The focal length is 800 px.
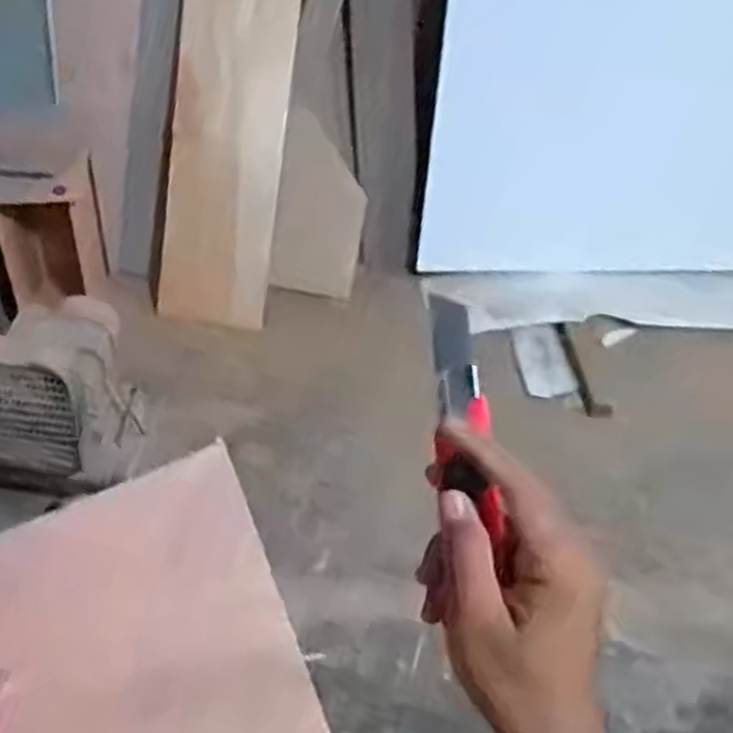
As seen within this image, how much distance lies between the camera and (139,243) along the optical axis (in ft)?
8.186

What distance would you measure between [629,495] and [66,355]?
1.562m

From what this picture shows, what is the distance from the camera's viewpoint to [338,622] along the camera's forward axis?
1.769 meters

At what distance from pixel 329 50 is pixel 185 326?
966 mm

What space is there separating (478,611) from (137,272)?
2329 mm

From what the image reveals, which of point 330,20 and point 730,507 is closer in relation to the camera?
point 730,507

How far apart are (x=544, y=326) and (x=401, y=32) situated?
99.0 centimetres

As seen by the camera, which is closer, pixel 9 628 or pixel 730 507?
pixel 9 628

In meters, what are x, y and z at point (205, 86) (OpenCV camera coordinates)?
(-0.488, -0.815, 2.354)

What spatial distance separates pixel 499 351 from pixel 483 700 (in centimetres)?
222.7

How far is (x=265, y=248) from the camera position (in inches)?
92.58

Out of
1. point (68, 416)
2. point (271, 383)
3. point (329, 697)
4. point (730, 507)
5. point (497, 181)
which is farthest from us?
point (497, 181)

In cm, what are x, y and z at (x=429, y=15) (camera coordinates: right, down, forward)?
(15.4, -100.7, 245.8)

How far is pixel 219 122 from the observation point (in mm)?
2363

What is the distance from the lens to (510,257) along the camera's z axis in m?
2.682

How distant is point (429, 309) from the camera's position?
2.736m

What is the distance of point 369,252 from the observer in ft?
9.155

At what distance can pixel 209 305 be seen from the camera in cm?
238.3

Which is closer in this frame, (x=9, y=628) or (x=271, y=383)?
(x=9, y=628)

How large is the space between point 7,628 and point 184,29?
228.5 cm

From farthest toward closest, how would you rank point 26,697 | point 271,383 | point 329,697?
point 271,383
point 329,697
point 26,697

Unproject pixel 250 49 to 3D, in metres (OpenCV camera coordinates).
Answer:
(-0.351, -0.901, 2.325)

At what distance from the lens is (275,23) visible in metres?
2.291
